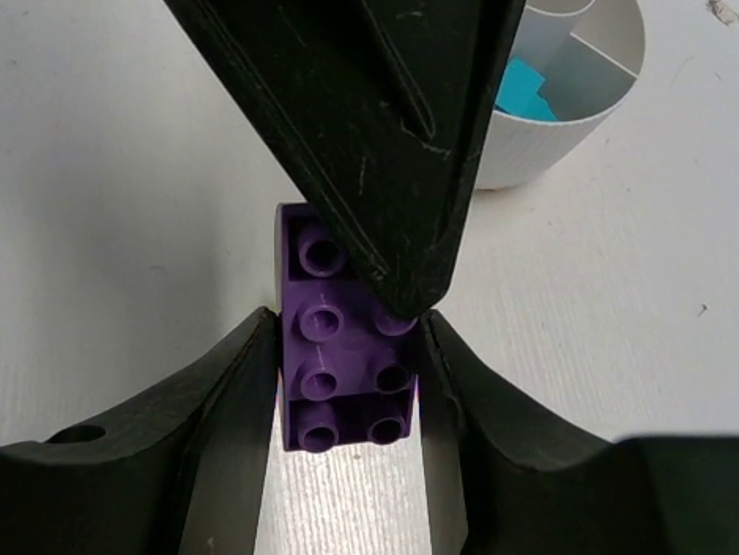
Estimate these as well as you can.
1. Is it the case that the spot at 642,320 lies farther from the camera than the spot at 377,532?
Yes.
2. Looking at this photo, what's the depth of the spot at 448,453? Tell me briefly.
Depth: 9.4 cm.
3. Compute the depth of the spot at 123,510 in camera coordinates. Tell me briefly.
Roughly 5.7 cm.
